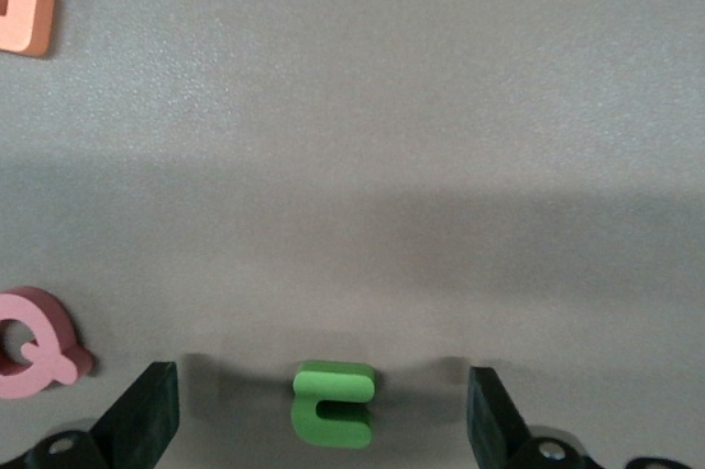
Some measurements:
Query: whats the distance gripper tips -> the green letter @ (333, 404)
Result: approx. 1.3 cm
